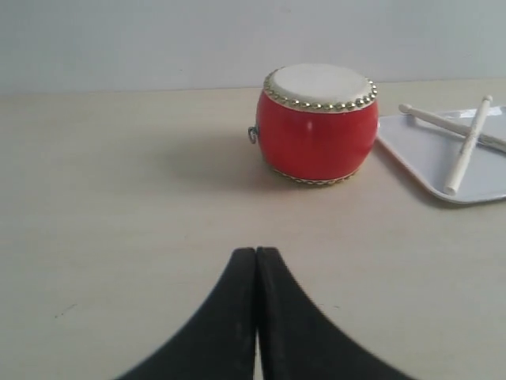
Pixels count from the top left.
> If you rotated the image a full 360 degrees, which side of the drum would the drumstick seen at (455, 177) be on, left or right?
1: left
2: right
2
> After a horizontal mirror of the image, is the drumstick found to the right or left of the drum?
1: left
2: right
1
